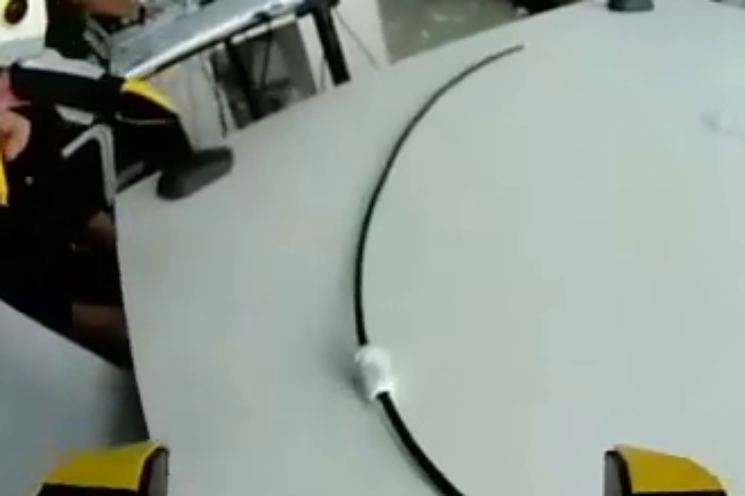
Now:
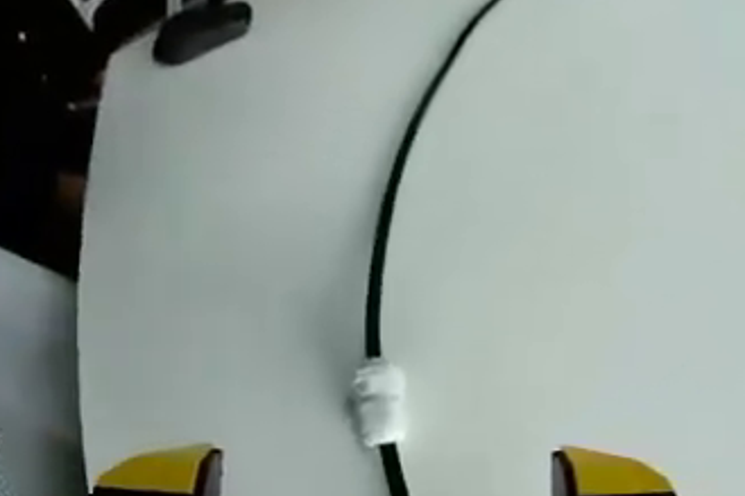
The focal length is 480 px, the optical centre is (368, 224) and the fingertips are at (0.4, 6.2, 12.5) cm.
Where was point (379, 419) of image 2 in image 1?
[373, 375]
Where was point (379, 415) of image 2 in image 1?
[373, 373]
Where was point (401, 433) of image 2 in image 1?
[391, 386]
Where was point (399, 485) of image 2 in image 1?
[394, 417]
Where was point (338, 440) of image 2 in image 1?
[346, 404]
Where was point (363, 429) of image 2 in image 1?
[364, 385]
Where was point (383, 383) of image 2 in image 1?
[373, 357]
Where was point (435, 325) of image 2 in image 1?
[412, 327]
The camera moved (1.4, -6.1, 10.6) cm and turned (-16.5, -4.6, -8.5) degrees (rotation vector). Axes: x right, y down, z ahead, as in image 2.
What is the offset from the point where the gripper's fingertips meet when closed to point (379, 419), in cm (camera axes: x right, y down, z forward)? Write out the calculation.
Same point in image 1: (373, 375)
Lens distortion: small
Corrected for the turn = (373, 375) rotated by (16.5, 4.6, 8.5) degrees = (399, 235)
Parallax in y = 235 - 419 = -184 px
Pixels from centre = 235 - 224 = 11 px
Depth = (focal length * move down - pixels from centre * move ahead) / parallax = (480 * (-6.1) - 11 * 10.6) / (-184) = (-2928 - 116.6) / (-184) = -3044.6 / (-184) = 16.5 cm
Right of the camera: about 0.4 cm
Down from the camera: about 7.1 cm
Offset = (right, down, depth) - fingertips = (0.4, 7.1, 16.5) - (0.4, 6.2, 12.5) = (0.0, 0.9, 4.0) cm
Between the fingers? no
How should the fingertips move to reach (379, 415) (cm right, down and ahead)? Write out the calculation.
Same point in image 1: (373, 373)
Lens distortion: small
Corrected for the turn = (373, 373) rotated by (16.5, 4.6, 8.5) degrees = (400, 233)
Parallax in y = 233 - 415 = -182 px
Pixels from centre = 233 - 224 = 9 px
Depth = (focal length * move down - pixels from centre * move ahead) / parallax = (480 * (-6.1) - 9 * 10.6) / (-182) = (-2928 - 95.4) / (-182) = -3023.4 / (-182) = 16.6 cm
Right of the camera: about 0.4 cm
Down from the camera: about 7.0 cm
Offset = (right, down, depth) - fingertips = (0.4, 7.0, 16.6) - (0.4, 6.2, 12.5) = (0.0, 0.8, 4.1) cm
Between the fingers? no
